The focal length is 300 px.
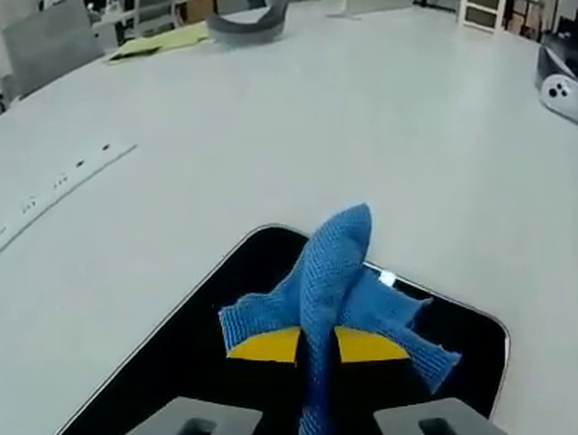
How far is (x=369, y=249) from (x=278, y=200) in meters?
0.070

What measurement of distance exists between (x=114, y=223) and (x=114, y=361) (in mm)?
106

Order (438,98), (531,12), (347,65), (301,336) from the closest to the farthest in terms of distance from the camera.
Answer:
(301,336)
(438,98)
(347,65)
(531,12)

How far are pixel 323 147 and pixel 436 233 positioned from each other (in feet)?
0.393

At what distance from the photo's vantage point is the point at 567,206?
18.3 cm

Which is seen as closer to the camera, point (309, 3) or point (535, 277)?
point (535, 277)

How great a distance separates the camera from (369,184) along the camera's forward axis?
0.214m

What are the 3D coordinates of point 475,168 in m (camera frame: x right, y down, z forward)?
(0.159, -0.039, 0.221)

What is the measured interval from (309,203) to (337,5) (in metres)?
1.177

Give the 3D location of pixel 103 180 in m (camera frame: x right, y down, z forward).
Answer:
(-0.167, -0.030, 0.235)

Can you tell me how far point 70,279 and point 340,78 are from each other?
37.1 cm

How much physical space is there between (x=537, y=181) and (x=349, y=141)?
0.602ft

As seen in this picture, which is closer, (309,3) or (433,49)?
(433,49)

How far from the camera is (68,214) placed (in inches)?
8.11

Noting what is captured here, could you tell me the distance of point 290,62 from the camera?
418 mm

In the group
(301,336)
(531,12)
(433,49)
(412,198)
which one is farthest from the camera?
(531,12)

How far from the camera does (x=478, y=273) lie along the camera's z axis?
0.153 meters

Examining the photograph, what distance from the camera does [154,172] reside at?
23.6 cm

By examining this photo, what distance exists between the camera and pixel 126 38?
2.434m

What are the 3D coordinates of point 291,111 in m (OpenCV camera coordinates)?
(0.002, -0.109, 0.298)

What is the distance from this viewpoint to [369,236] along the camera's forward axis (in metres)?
0.146

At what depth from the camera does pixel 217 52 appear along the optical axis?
0.493 metres

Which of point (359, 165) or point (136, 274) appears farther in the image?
point (359, 165)
